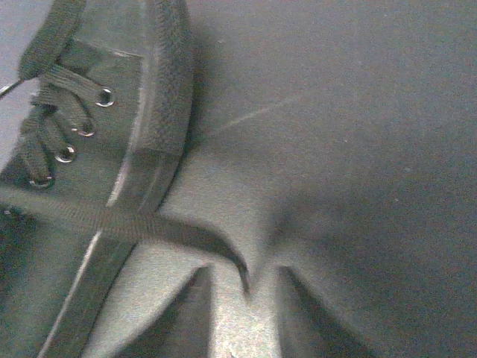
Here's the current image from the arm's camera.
> how much further does the gripper need to advance to be level with the shoe located at column 100, row 148
Use centimeters.
5.0
> To get the tool pointing straight at the shoe located at column 100, row 148, which way do I go and by how much? Use centimeters. Count right and down as positive.
[-6.4, -2.7]
